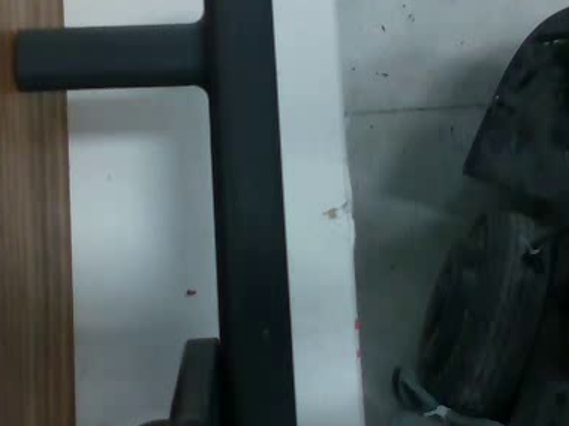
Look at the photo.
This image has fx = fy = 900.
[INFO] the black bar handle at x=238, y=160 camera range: 172 mm
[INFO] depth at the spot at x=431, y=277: 743 mm
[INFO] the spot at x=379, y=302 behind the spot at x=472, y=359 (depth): 122 mm
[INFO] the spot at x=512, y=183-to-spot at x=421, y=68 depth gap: 136 mm
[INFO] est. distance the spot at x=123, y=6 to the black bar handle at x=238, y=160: 108 mm
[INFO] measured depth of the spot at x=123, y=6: 262 mm
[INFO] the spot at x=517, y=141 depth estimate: 644 mm
